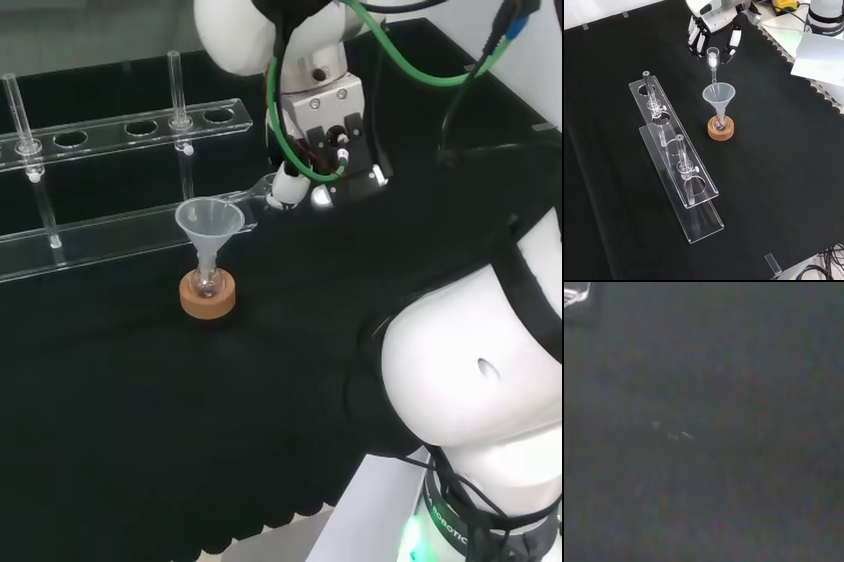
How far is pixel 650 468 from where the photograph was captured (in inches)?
13.47

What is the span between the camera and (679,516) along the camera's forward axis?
1.085 feet

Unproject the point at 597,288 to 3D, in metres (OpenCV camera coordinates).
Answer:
(-0.050, -0.063, 0.401)

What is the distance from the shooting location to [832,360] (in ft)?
1.339

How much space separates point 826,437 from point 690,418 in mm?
60

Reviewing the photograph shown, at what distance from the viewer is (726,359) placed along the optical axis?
1.287ft

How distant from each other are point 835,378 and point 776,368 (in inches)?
1.09

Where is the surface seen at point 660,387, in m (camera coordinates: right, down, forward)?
(-0.019, -0.015, 0.371)

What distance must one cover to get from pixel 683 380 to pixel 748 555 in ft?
0.294

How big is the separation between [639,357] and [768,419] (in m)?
0.063

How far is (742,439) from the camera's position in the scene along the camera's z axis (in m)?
0.364

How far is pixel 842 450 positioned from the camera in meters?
0.374

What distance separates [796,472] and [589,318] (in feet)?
0.383

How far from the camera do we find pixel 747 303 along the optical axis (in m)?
0.419

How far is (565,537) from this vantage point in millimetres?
312

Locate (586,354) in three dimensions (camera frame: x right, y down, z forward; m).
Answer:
(-0.051, -0.030, 0.373)

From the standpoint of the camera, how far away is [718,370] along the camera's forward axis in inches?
15.22

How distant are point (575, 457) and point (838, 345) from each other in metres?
0.148
